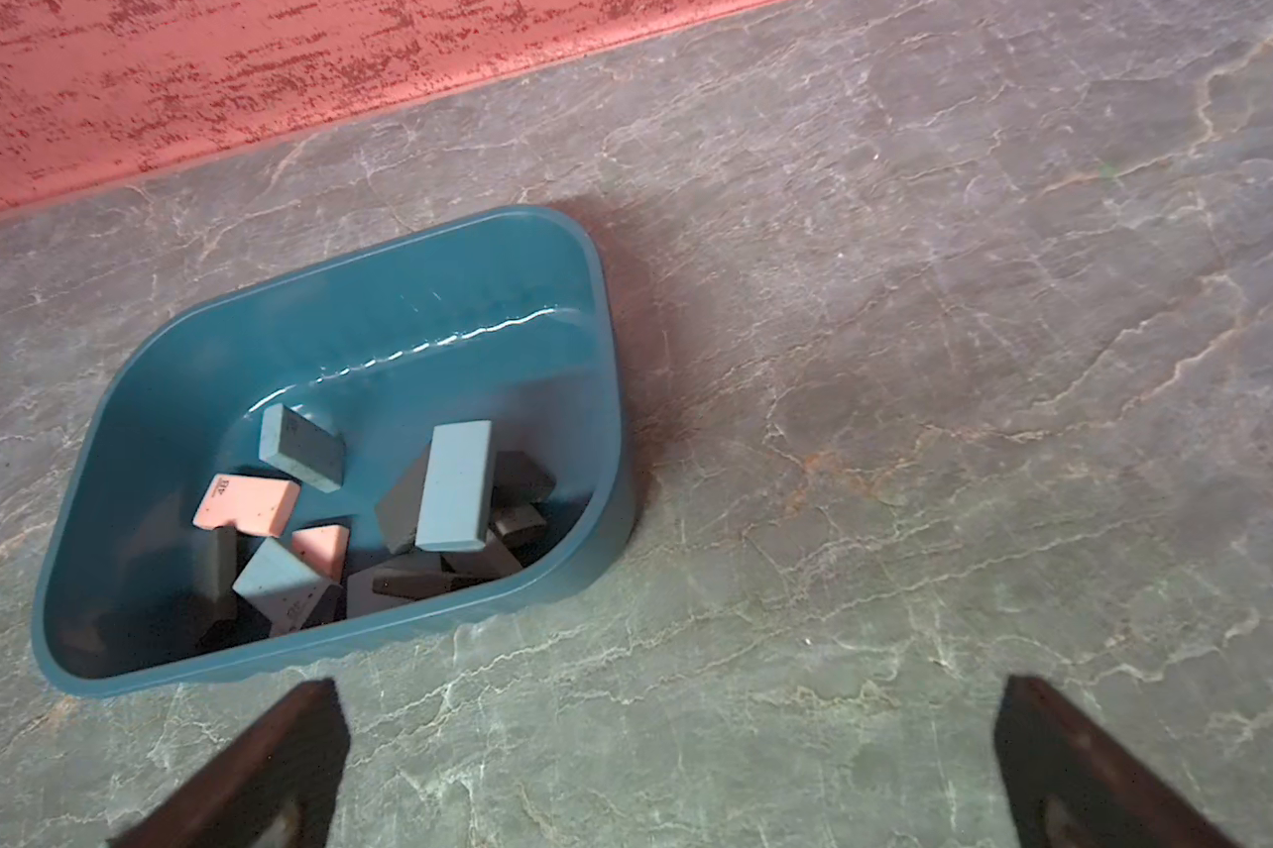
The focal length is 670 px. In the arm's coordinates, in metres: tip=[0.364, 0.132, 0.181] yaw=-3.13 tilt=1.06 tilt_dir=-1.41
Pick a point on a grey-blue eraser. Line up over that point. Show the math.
Grey-blue eraser: at (451, 526)
Going straight down, the gripper lands at: (795, 775)
Error right in the picture: about -0.113 m
Error up in the picture: about 0.072 m
Picture right, in the arm's axes = (cos(yaw), sin(yaw)) = (cos(-3.13), sin(-3.13)) = (-1.000, -0.012)
Picture up, in the arm's axes = (-sin(yaw), cos(yaw)) = (0.012, -1.000)
Move = error right * picture right + error up * picture up = -0.113 * (-1.000, -0.012) + 0.072 * (0.012, -1.000) = (0.114, -0.071) m
New position = tip + move = (0.364, 0.132) + (0.114, -0.071) = (0.478, 0.061) m
Distance to move = sqrt(0.114^2 + (-0.071)^2) = 0.134 m
Lined up to begin with (within 0.02 m)? 0.134 >= 0.02, so no
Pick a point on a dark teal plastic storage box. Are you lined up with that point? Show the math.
Dark teal plastic storage box: at (457, 324)
Going straight down, the gripper lands at: (795, 775)
Error right in the picture: about -0.156 m
Error up in the picture: about 0.190 m
Picture right, in the arm's axes = (cos(yaw), sin(yaw)) = (cos(-3.13), sin(-3.13)) = (-1.000, -0.012)
Picture up, in the arm's axes = (-sin(yaw), cos(yaw)) = (0.012, -1.000)
Move = error right * picture right + error up * picture up = -0.156 * (-1.000, -0.012) + 0.190 * (0.012, -1.000) = (0.158, -0.188) m
New position = tip + move = (0.364, 0.132) + (0.158, -0.188) = (0.522, -0.056) m
Distance to move = sqrt(0.158^2 + (-0.188)^2) = 0.246 m
Lined up (within 0.02 m)? 0.246 >= 0.02, so no
